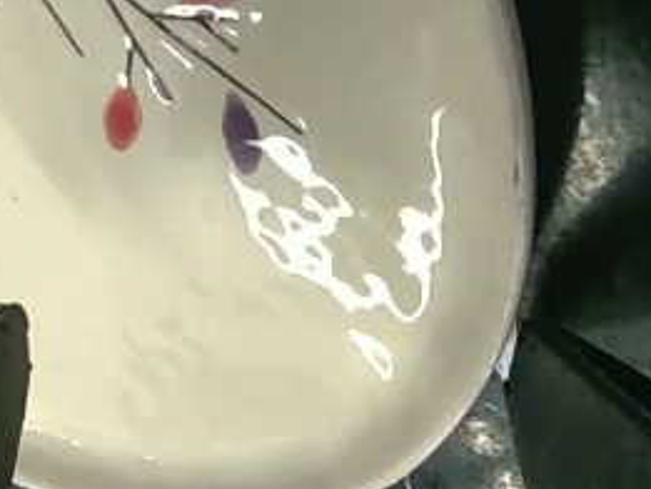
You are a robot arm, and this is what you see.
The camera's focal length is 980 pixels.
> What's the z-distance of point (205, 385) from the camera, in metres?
Point (205, 385) sits 0.181 metres from the camera.
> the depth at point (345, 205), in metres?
The distance between the lens and point (345, 205) is 0.141 metres.
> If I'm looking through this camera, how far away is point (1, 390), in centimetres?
From where the picture was taken, point (1, 390) is about 13.6 centimetres away.
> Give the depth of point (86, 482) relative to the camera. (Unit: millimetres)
In this image, the depth of point (86, 482) is roughly 216 millimetres.
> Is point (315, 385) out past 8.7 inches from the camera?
No
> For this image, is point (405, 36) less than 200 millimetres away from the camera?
Yes
